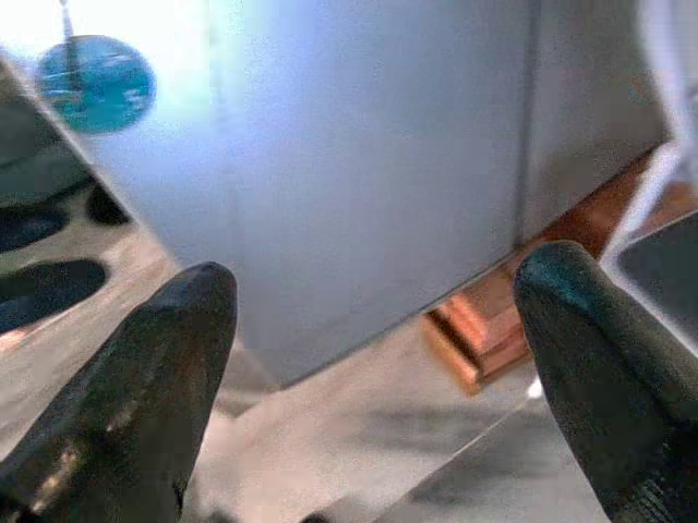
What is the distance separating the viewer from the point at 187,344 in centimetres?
7.0

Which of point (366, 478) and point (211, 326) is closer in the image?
point (211, 326)

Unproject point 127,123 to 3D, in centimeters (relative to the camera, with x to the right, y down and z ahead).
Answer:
(-15.9, -9.4, 31.2)

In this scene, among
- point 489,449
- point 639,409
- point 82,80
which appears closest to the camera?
point 639,409

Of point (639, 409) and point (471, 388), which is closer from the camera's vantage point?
point (639, 409)

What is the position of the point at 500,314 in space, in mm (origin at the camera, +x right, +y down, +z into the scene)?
(243, 98, 693)

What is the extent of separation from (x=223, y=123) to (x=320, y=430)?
0.655m

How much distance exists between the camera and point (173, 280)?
0.287 ft

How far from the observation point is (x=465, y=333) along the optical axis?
752 millimetres

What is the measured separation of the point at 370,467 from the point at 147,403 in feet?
2.589

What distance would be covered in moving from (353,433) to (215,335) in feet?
2.606

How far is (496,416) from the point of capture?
75.9 centimetres

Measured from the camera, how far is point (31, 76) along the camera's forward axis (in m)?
0.272

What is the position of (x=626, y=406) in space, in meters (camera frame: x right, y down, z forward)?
(0.042, 0.023, 0.064)

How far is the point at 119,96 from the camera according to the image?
0.984ft

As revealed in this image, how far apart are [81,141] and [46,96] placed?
34mm

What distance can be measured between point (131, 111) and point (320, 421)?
0.686 meters

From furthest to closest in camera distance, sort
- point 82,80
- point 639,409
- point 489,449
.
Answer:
point 489,449 > point 82,80 > point 639,409

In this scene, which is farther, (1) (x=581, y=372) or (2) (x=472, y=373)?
(2) (x=472, y=373)

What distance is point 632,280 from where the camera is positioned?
0.443 meters

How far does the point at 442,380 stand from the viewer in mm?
828

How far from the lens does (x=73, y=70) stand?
0.279 meters

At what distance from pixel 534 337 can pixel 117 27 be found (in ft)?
1.015
